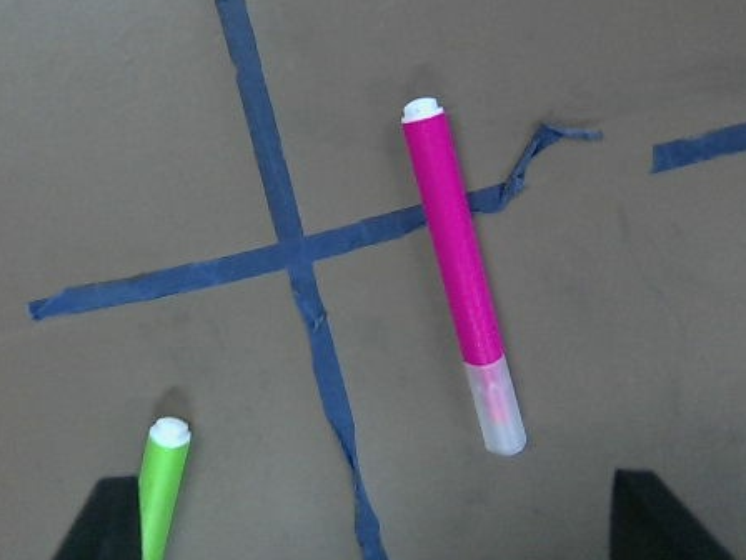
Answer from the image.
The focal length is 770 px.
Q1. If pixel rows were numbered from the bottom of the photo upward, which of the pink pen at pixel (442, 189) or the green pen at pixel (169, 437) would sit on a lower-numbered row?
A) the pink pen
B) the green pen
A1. B

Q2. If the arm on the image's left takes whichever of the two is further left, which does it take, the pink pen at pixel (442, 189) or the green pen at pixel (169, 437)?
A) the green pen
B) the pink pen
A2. A

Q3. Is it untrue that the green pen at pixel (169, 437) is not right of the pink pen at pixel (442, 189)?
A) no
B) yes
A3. A

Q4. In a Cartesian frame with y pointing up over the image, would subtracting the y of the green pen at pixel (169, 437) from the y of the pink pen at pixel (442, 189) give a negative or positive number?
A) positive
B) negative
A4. A

